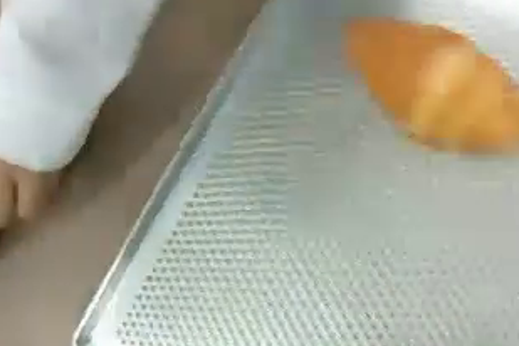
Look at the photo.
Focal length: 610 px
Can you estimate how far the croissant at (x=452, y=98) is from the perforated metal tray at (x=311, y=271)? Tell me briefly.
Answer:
Around 5.8 inches.
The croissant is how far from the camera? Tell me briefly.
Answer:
That's 14.2 inches.
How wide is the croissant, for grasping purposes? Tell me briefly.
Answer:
About 2.7 inches.
